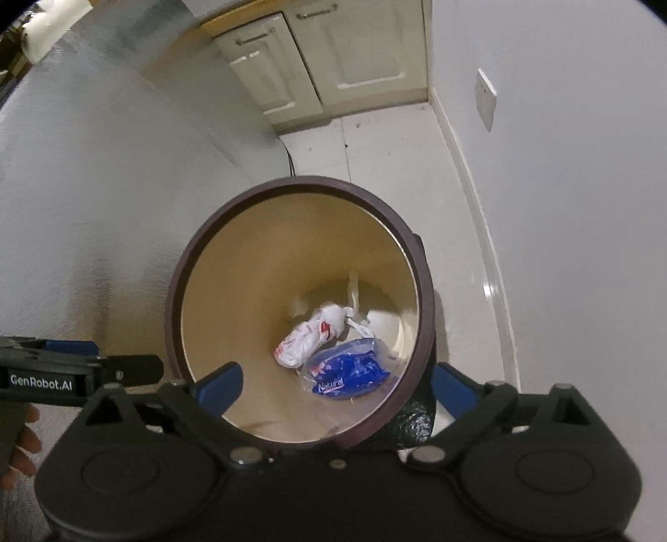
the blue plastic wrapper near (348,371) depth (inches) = 17.4
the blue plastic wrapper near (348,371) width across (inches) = 3.9
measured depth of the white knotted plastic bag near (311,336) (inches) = 18.0
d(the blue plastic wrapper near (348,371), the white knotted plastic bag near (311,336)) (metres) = 0.077
